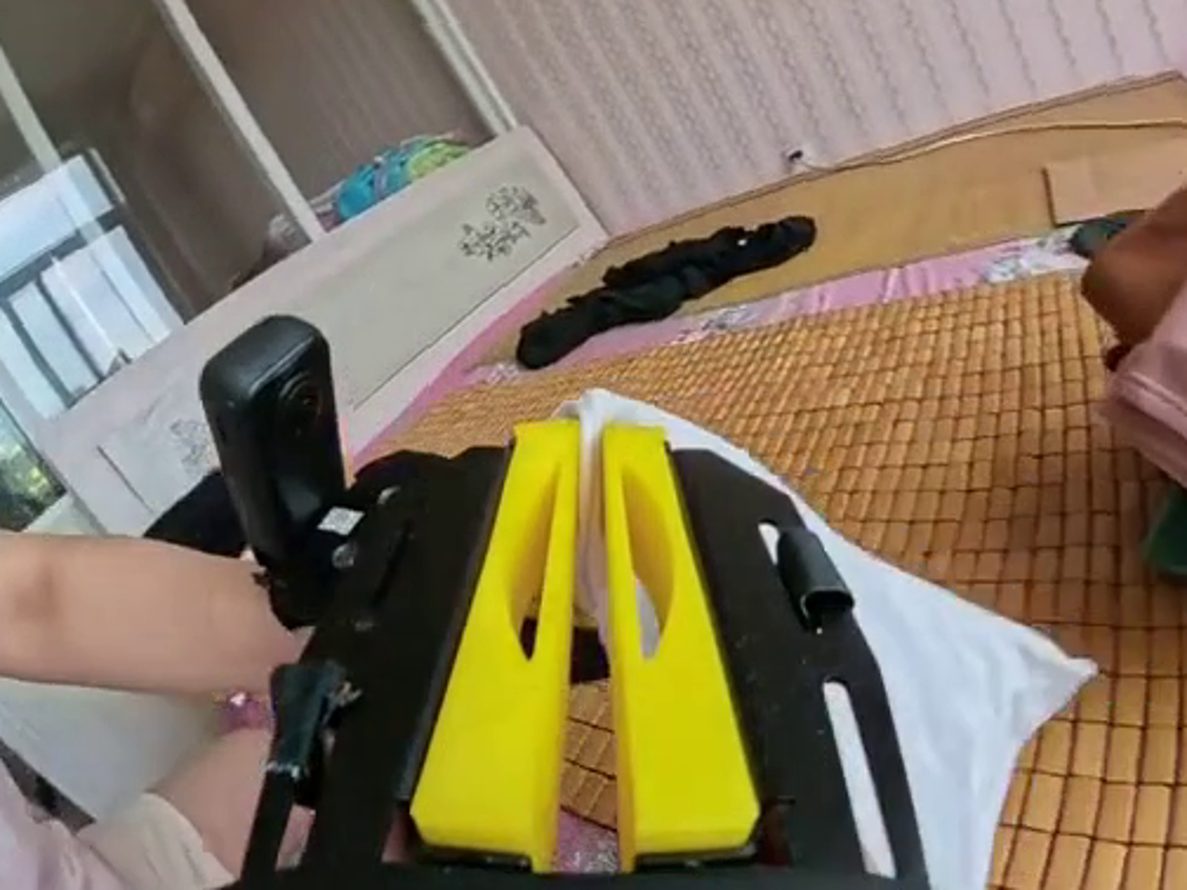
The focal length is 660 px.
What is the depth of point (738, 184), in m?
1.984
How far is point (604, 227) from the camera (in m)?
2.330
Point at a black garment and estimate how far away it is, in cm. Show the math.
Position in the image: (653, 286)
Opposite edges: (517, 342), (812, 222)
Size in the image = √((812 − 517)² + (342 − 222)²) = 318 px
True size ≈ 73.7 cm
Depth = focal length × true size / size in the image = 660 × 73.7 / 318 = 153.0 cm
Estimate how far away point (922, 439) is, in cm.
67.6
